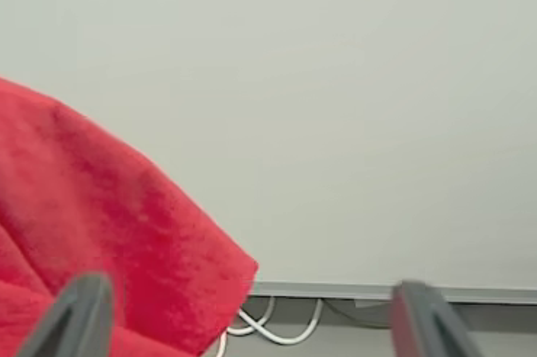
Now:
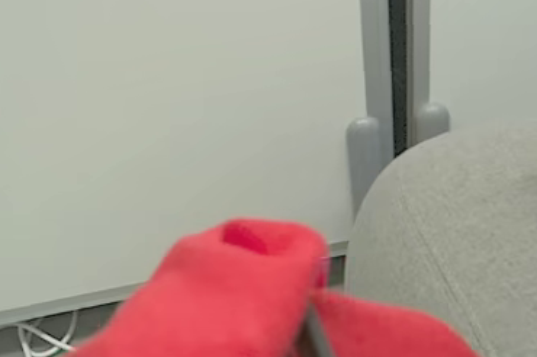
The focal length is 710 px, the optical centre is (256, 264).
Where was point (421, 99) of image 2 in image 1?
out of view
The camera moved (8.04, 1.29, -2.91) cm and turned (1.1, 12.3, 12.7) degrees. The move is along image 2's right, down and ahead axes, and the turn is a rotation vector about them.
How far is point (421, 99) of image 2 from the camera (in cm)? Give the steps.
Same point in image 1: out of view, so can't triangulate
Depth ≈ 79.7 cm
